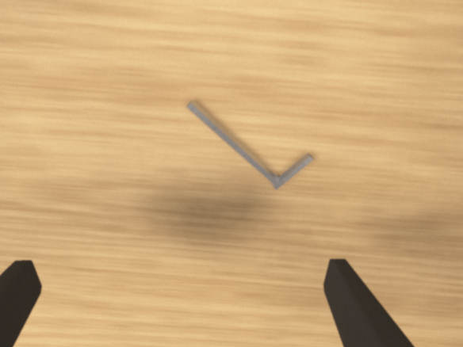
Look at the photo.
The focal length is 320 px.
Q1. Is the gap between the fingertips and the hex key smaller than 3 cm? Yes or no?
A1. No

Q2. How far back from the lens is point 288,302, in cm? Round it. Tell me briefly.
A2. Close to 18 cm.

Q3. What's the left-right and up-down distance between where the gripper is pointing and point 329,66, in cm? Round it. Tell me briefly.
A3. 5 cm right and 6 cm up.

Q4. Is point 410,200 at a distance of less than 25 cm from the tips of the gripper fingers? Yes or no?
A4. Yes

Q5. How much up or down, in end-effector terms, separates the jaws' aim from point 288,302, in cm? Round it. Tell me briefly.
A5. Approximately 7 cm down.

Q6. In this picture, how far from the camera is point 329,66, in cm? Round it. Tell me briefly.
A6. That's 12 cm.

